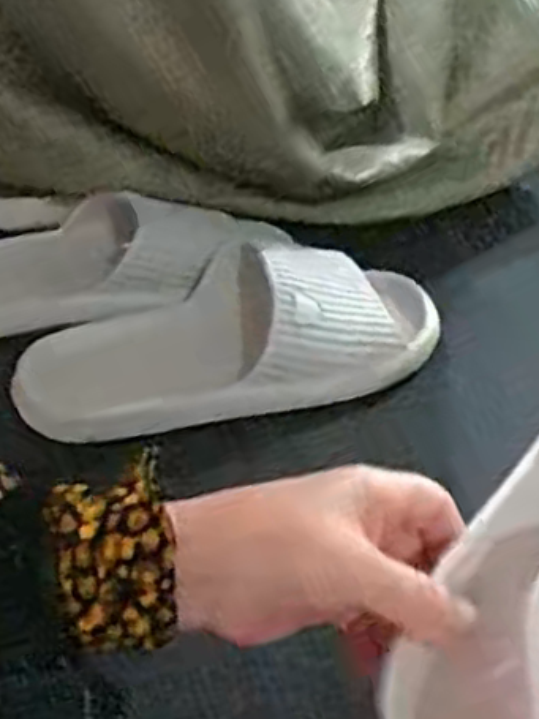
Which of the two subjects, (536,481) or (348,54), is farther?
(348,54)

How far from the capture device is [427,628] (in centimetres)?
39.8

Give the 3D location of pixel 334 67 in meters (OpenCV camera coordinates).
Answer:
(0.047, -0.214, 0.750)

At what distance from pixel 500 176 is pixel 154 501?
547 millimetres

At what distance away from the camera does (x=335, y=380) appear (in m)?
0.625

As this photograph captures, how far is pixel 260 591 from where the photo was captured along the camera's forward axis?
394 mm

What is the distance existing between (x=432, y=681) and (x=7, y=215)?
51.6 centimetres

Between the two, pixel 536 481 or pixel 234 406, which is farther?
pixel 234 406

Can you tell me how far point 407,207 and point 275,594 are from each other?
18.96 inches

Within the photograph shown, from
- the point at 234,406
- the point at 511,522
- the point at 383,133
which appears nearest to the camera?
the point at 511,522

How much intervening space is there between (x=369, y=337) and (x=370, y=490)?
0.247 meters

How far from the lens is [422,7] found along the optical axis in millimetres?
840

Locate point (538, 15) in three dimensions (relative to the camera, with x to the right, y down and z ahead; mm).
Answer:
(204, -263, 791)

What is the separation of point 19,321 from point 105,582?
0.314m

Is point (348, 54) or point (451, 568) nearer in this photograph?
point (451, 568)

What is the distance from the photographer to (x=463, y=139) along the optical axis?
813 mm

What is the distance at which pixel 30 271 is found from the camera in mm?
686

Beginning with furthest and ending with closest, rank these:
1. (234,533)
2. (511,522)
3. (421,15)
(421,15) > (511,522) > (234,533)

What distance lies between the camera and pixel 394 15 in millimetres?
851

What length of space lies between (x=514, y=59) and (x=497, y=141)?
0.065 meters

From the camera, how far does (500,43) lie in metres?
0.795

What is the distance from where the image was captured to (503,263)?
0.794m

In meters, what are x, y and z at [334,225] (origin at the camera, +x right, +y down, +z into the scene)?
(0.050, -0.104, 0.800)
